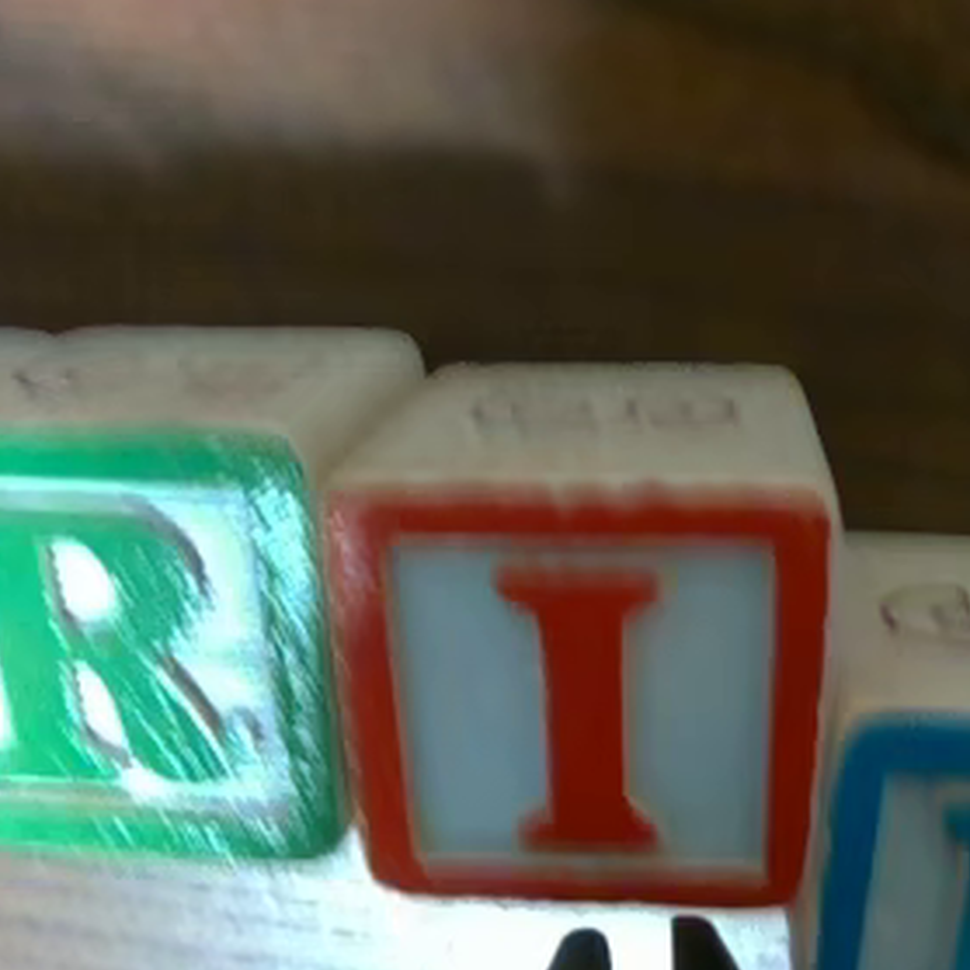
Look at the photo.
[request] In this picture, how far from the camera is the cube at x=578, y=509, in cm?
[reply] Approximately 6.3 cm.
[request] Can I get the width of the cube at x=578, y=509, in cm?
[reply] It measures about 2.8 cm.
